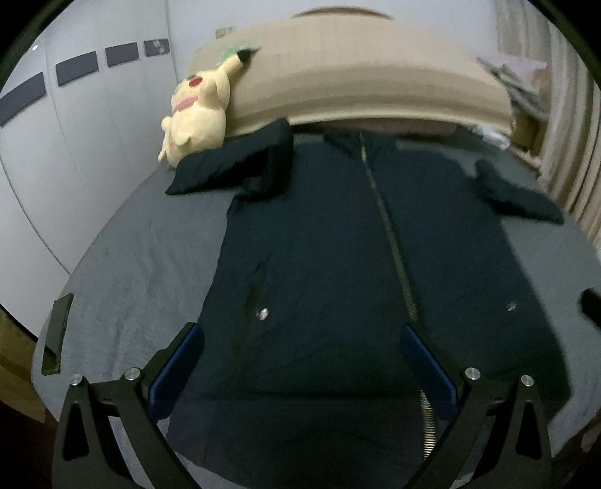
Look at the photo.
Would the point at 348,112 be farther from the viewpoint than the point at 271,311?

Yes.

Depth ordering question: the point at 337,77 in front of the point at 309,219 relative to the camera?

No.

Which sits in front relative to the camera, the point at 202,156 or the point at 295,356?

The point at 295,356.

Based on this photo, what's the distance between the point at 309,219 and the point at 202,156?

Approximately 285 millimeters.

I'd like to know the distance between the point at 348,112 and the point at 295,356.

Approximately 622 millimeters.

